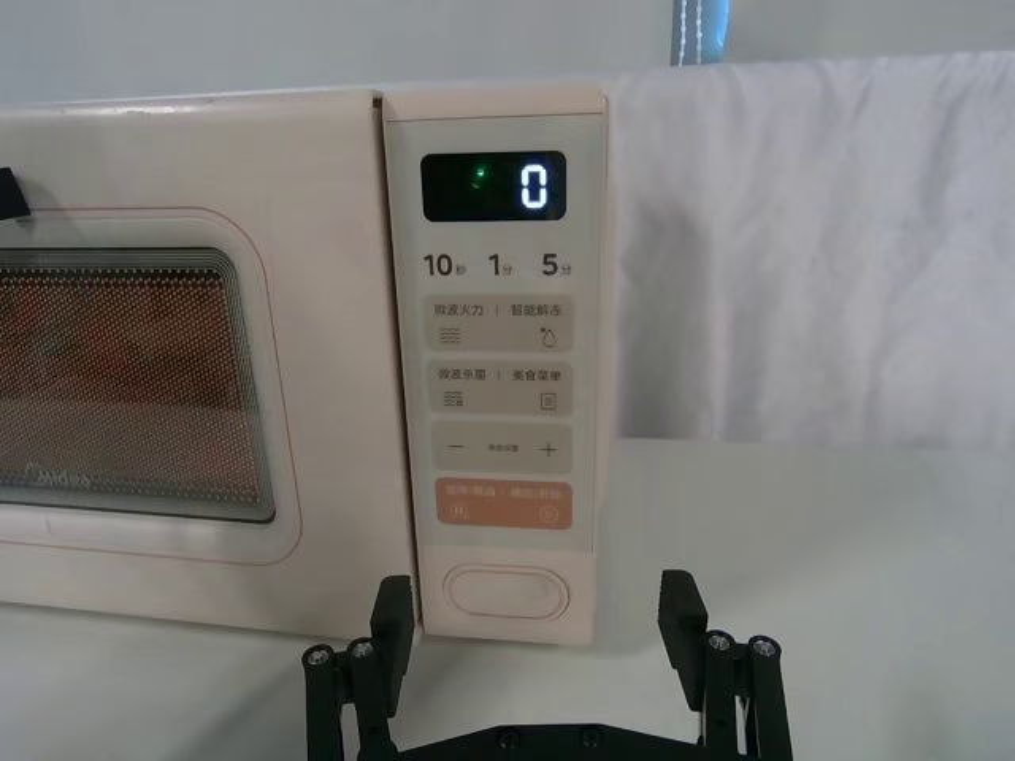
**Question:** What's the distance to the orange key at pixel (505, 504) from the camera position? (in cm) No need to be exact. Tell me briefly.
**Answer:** 27 cm, roughly.

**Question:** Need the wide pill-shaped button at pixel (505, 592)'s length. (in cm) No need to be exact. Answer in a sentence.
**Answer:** I make the wide pill-shaped button at pixel (505, 592) about 6 cm.

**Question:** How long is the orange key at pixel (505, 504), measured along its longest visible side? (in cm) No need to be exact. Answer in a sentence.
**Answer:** I make the orange key at pixel (505, 504) about 6 cm.

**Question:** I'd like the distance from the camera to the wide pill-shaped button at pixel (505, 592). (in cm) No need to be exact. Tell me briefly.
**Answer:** Somewhere near 28 cm.

